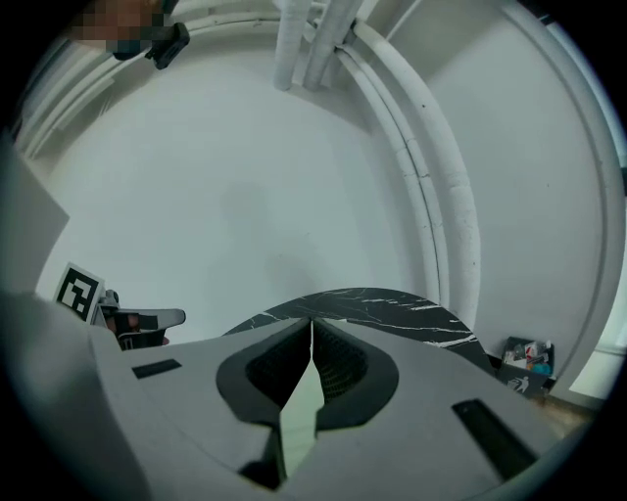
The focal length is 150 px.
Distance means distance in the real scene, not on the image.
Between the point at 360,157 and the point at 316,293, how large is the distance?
0.824m

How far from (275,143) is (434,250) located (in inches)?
35.60

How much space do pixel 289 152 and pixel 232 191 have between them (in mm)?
349

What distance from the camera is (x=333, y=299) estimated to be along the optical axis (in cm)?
57.5

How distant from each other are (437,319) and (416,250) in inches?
26.65

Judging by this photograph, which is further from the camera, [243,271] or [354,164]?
[354,164]

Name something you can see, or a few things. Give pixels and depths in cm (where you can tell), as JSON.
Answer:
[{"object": "table", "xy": [392, 309], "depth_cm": 37.7}, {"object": "sheet", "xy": [300, 417]}]

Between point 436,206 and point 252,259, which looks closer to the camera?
point 436,206

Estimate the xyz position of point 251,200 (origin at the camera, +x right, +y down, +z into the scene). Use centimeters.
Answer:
(-29.1, -22.7, 63.8)

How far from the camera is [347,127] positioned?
767 mm

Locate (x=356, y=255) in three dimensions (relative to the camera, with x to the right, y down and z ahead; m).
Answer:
(0.226, 0.037, 0.780)

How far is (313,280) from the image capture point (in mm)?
720

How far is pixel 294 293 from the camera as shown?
694 mm

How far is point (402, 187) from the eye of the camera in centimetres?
77.2

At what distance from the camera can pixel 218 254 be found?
0.602 metres

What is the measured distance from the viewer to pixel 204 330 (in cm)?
56.8

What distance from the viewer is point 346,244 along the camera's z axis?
30.07 inches

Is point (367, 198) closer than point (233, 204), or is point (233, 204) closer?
point (233, 204)
